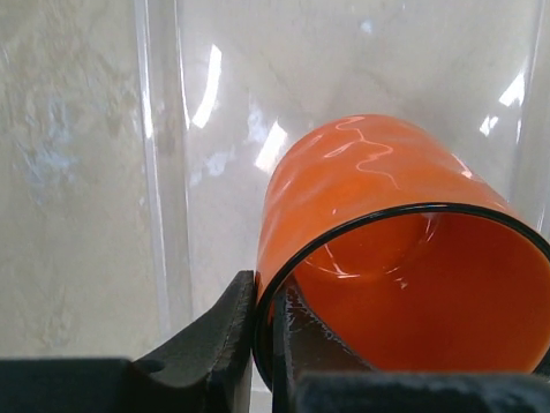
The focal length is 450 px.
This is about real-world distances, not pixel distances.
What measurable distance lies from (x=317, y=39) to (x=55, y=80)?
0.173m

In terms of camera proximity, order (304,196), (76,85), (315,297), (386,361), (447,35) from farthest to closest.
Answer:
(76,85) → (447,35) → (315,297) → (386,361) → (304,196)

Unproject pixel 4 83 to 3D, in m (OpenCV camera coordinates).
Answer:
(-0.182, -0.082, 0.304)

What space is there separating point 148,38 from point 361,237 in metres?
0.184

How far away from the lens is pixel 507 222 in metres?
0.107

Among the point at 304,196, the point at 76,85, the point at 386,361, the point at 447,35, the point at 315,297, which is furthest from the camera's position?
the point at 76,85

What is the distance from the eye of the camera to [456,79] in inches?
9.99

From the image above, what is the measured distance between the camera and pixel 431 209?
105 millimetres

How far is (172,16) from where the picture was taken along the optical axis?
271 mm

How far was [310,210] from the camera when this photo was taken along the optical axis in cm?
12.4

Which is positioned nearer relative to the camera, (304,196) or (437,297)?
(304,196)

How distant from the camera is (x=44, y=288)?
13.67 inches

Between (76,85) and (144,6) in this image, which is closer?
(144,6)

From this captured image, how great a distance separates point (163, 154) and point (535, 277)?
0.765 feet

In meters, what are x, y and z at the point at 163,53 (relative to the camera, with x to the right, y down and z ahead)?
(-0.069, -0.094, 0.279)

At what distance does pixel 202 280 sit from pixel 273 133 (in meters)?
0.117

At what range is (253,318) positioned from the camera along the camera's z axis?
4.56 inches

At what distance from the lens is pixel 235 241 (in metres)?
0.308

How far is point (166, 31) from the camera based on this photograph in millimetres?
275

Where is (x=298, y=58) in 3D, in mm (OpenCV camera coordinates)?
(14, -88, 266)

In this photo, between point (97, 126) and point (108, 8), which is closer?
point (108, 8)

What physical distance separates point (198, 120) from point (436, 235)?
16.7 centimetres

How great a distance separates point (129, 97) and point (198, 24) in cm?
6.5
